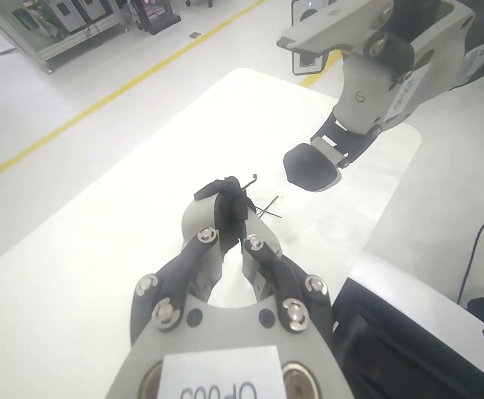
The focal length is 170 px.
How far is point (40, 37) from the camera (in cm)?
193.5
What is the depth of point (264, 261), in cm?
8.1
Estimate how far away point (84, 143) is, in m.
1.546
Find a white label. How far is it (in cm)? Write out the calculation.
Position in the image: (221, 374)
Edges: (160, 372), (280, 372)
Size in pixels = 280 - 160 = 120 px
Physical size: about 3.3 cm
Distance = focal length * physical size / size in pixels = 170 * 3.3 / 120 = 4.7 cm
